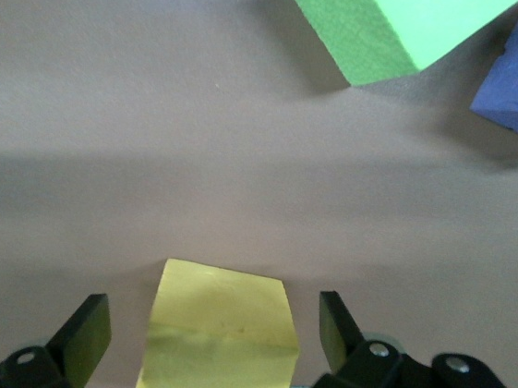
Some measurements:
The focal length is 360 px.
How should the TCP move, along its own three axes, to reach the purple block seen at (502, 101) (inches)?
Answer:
5.2 inches right, 3.5 inches up, 0.3 inches forward
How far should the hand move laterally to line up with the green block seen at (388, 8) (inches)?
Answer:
2.4 inches right
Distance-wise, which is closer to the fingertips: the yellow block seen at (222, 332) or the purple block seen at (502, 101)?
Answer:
the yellow block
